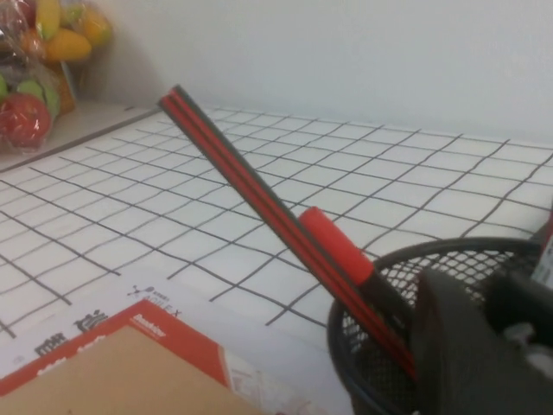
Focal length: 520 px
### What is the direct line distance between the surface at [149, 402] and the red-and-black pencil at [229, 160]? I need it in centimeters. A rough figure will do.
15 centimeters

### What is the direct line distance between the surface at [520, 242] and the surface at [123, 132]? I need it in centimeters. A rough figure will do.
60 centimeters

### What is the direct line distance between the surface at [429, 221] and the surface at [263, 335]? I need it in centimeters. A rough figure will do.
17 centimeters

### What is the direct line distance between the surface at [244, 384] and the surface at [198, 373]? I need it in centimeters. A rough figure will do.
2 centimeters

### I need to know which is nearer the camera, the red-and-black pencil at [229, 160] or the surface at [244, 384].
the red-and-black pencil at [229, 160]

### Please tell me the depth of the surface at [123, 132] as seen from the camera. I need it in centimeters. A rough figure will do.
76 centimeters

